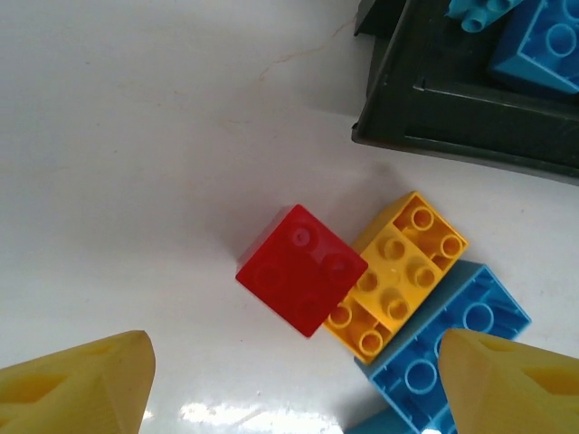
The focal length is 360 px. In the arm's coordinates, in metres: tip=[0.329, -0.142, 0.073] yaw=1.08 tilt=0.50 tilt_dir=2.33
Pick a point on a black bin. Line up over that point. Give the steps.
Black bin: pixel (452, 117)
Where the gripper would land: (286, 330)
Gap right in the image ≈ 0.056 m
Gap up in the image ≈ 0.067 m
Image right, in the arm's axes = (cos(yaw), sin(yaw)) = (cos(1.08), sin(1.08)) = (0.471, 0.882)
Image up, in the arm's axes = (-sin(yaw), cos(yaw)) = (-0.882, 0.471)
Move = gap right × image right + gap up × image up = 0.056 × (0.471, 0.882) + 0.067 × (-0.882, 0.471) = (-0.033, 0.081) m
Goal = tip + move = (0.329, -0.142) + (-0.033, 0.081) = (0.296, -0.061) m
Length of the move = √((-0.033)² + 0.081²) = 0.087 m
Already lined up (within 0.02 m)? 0.087 ≥ 0.02, so no
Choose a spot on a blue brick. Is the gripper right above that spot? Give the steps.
Blue brick: pixel (422, 376)
Where the gripper would land: (286, 330)
Gap right in the image ≈ 0.055 m
Gap up in the image ≈ -0.026 m
Image right, in the arm's axes = (cos(yaw), sin(yaw)) = (cos(1.08), sin(1.08)) = (0.471, 0.882)
Image up, in the arm's axes = (-sin(yaw), cos(yaw)) = (-0.882, 0.471)
Move = gap right × image right + gap up × image up = 0.055 × (0.471, 0.882) + (-0.026) × (-0.882, 0.471) = (0.049, 0.036) m
Goal = tip + move = (0.329, -0.142) + (0.049, 0.036) = (0.378, -0.106) m
Length of the move = √(0.049² + 0.036²) = 0.061 m
Lined up (within 0.02 m)? 0.061 ≥ 0.02, so no
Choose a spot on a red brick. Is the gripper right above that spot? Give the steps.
Red brick: pixel (301, 268)
Where the gripper would land: (286, 330)
Gap right in the image ≈ 0.006 m
Gap up in the image ≈ 0.019 m
Image right, in the arm's axes = (cos(yaw), sin(yaw)) = (cos(1.08), sin(1.08)) = (0.471, 0.882)
Image up, in the arm's axes = (-sin(yaw), cos(yaw)) = (-0.882, 0.471)
Move = gap right × image right + gap up × image up = 0.006 × (0.471, 0.882) + 0.019 × (-0.882, 0.471) = (-0.014, 0.014) m
Goal = tip + move = (0.329, -0.142) + (-0.014, 0.014) = (0.315, -0.128) m
Length of the move = √((-0.014)² + 0.014²) = 0.01980 m
Lined up (within 0.02 m)? 0.01980 < 0.02, so yes
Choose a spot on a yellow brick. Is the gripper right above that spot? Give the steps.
Yellow brick: pixel (399, 271)
Where the gripper would land: (286, 330)
Gap right in the image ≈ 0.047 m
Gap up in the image ≈ 0.015 m
Image right, in the arm's axes = (cos(yaw), sin(yaw)) = (cos(1.08), sin(1.08)) = (0.471, 0.882)
Image up, in the arm's axes = (-sin(yaw), cos(yaw)) = (-0.882, 0.471)
Move = gap right × image right + gap up × image up = 0.047 × (0.471, 0.882) + 0.015 × (-0.882, 0.471) = (0.009, 0.049) m
Goal = tip + move = (0.329, -0.142) + (0.009, 0.049) = (0.338, -0.093) m
Length of the move = √(0.009² + 0.049²) = 0.050 m
Lined up (within 0.02 m)? 0.050 ≥ 0.02, so no
